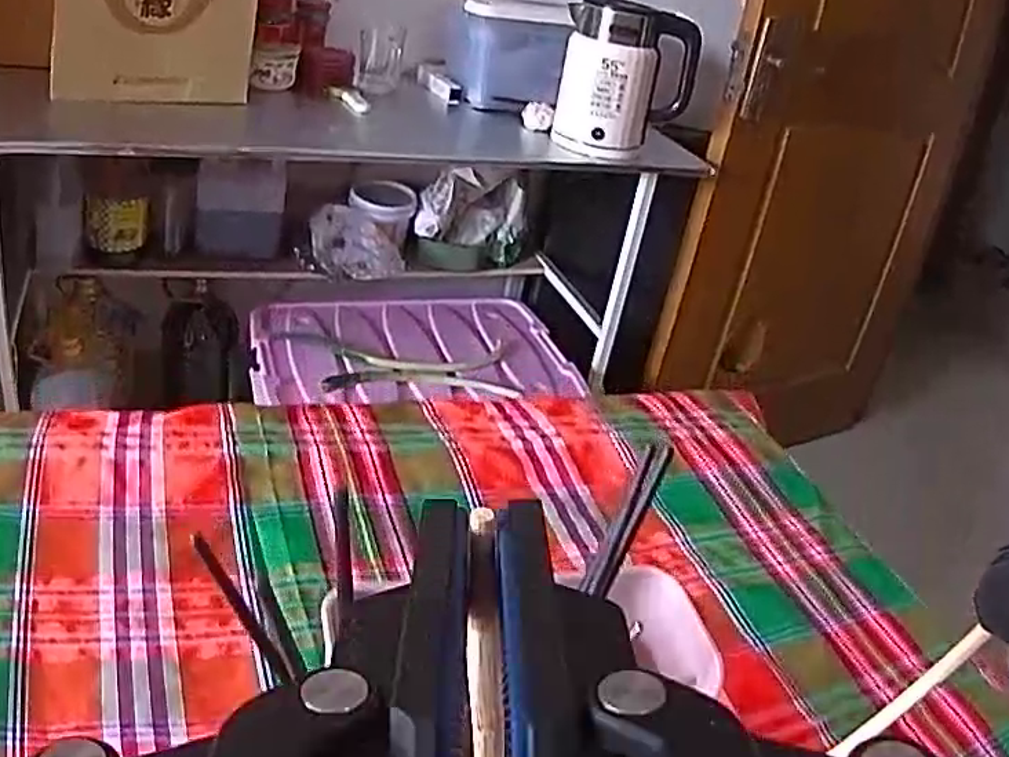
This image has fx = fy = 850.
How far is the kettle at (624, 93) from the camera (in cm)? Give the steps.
Actual size ~ 23.4 cm
Opposite edges: (614, 152), (641, 4)
Size in the image = sqrt((641 - 614)**2 + (152 - 4)**2) = 150 px
Depth = focal length * actual size / size in the image = 850 * 23.4 / 150 = 132.6 cm
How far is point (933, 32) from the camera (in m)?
1.507
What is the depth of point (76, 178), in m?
1.305
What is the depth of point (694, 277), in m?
1.510
